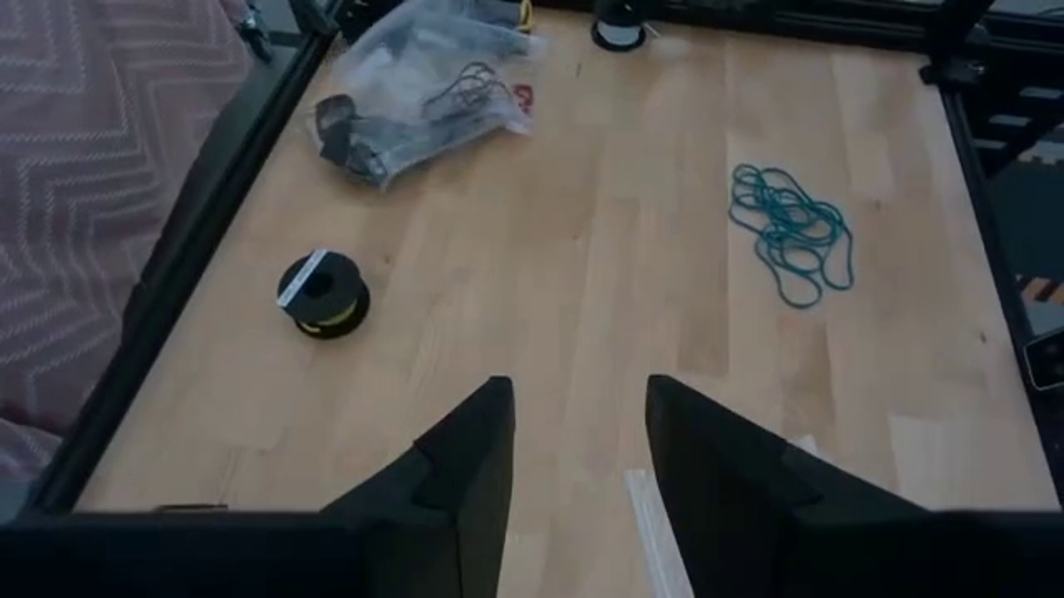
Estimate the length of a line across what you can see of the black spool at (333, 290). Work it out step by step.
True size: about 6.3 cm
Endpoints: (288, 313), (361, 277)
Apparent size = sqrt((361 - 288)^2 + (313 - 277)^2) = 81 px
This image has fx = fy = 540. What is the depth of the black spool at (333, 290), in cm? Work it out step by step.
Depth = focal length * true size / apparent size = 540 * 6.3 / 81 = 42.0 cm
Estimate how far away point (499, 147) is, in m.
0.56
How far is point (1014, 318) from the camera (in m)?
0.47
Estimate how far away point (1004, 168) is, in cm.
75.9
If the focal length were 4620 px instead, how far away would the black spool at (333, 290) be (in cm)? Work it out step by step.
Depth = focal length * true size / apparent size = 4620 * 6.3 / 81 = 359.3 cm
